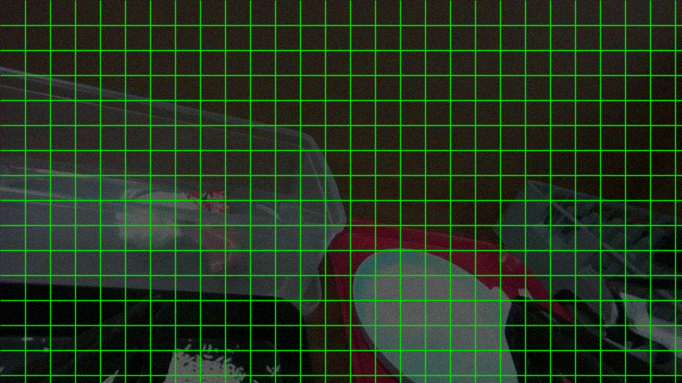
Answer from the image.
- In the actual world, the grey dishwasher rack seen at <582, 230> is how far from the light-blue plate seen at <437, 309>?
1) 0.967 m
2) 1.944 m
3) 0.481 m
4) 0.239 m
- 4)
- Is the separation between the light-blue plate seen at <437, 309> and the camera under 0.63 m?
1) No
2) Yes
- 2)
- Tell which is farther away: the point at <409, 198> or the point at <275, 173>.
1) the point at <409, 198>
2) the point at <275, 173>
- 1)
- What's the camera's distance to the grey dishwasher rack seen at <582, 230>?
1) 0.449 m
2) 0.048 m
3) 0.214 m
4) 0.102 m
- 1)
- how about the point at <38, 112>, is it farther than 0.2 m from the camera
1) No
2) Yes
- 2)
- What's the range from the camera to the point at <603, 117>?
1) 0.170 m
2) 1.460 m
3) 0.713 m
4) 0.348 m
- 3)
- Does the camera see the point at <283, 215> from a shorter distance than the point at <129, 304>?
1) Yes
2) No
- 2)
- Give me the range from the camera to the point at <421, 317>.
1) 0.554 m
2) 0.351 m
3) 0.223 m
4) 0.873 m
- 2)
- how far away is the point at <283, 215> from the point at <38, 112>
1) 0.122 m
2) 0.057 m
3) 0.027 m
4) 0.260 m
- 4)
